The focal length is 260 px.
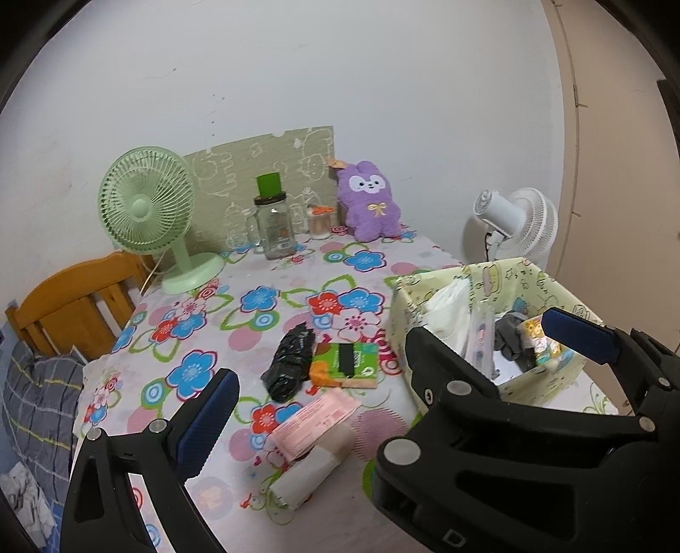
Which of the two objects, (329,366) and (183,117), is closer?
(329,366)

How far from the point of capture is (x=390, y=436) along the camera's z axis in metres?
0.222

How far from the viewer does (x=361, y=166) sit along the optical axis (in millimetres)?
619

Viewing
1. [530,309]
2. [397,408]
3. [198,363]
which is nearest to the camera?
[397,408]

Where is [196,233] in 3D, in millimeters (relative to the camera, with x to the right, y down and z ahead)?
(-393, -172, 611)

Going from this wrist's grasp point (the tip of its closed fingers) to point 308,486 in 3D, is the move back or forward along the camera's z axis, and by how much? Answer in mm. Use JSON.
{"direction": "forward", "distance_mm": 42}

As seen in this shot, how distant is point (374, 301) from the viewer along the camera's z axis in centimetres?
40.4

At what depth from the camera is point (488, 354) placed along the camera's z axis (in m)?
0.235

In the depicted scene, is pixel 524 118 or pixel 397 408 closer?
pixel 397 408

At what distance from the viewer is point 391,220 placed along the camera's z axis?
0.591 meters

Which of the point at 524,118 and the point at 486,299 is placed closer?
the point at 486,299

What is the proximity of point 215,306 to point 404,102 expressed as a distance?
0.703 meters

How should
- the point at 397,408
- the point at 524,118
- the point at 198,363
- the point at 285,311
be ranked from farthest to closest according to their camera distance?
the point at 524,118
the point at 285,311
the point at 198,363
the point at 397,408

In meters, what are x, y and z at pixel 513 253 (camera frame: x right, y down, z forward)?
(0.515, -0.132, 0.663)

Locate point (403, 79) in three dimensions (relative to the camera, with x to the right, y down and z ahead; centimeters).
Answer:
(16.9, -60.6, 52.5)

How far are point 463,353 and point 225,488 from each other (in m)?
0.279

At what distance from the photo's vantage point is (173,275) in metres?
0.524

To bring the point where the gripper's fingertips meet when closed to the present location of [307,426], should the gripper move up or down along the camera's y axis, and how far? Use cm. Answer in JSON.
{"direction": "down", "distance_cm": 8.9}

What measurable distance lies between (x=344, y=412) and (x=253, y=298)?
0.283m

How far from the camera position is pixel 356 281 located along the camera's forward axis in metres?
0.458

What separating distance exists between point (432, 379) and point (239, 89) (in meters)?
0.706

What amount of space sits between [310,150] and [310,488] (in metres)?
0.678

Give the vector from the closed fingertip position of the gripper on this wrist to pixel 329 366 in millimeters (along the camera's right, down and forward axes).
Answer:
(-14, 39, 143)

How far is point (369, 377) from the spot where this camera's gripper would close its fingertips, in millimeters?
138

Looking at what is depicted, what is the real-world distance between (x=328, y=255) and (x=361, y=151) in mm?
320

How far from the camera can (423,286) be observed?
0.859ft

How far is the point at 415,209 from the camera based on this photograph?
75.6cm
